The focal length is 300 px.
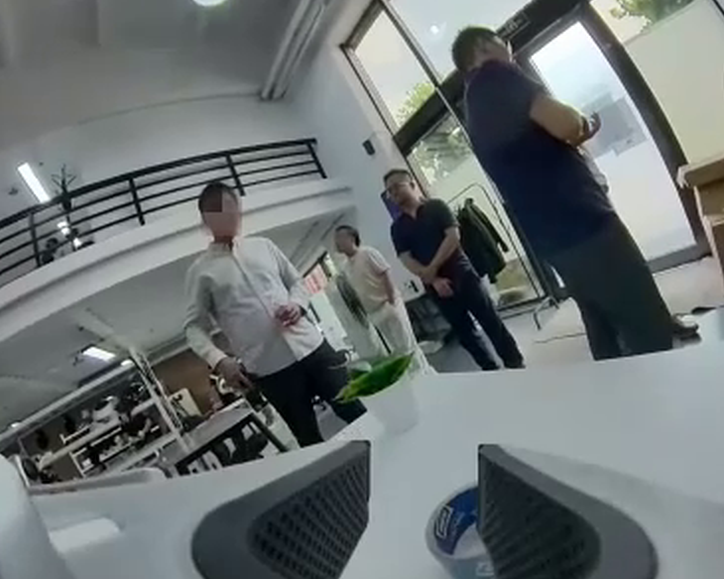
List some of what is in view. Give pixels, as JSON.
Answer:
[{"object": "roll", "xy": [459, 536]}]

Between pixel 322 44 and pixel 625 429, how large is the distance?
5.102 meters

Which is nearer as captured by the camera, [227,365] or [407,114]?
[227,365]

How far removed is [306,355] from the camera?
1542 mm

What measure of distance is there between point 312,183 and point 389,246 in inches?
54.54

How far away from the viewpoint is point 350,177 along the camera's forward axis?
167.17 inches

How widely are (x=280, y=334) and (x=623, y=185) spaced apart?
287.1cm

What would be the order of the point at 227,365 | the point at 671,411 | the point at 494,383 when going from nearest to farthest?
the point at 671,411 → the point at 494,383 → the point at 227,365

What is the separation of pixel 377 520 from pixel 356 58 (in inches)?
193.04

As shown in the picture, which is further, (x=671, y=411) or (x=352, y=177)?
(x=352, y=177)

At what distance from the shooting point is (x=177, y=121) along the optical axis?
3763mm

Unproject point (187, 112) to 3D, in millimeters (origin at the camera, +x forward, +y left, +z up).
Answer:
(3856, 2588, 2507)

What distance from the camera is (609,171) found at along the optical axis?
1.953 metres

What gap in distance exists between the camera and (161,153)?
3.572m

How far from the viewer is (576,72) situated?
72.86 inches

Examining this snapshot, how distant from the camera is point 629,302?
0.695 metres

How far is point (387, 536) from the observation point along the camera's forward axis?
30.0 cm

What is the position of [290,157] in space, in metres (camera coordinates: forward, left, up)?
(4.422, 1.117, 1.973)
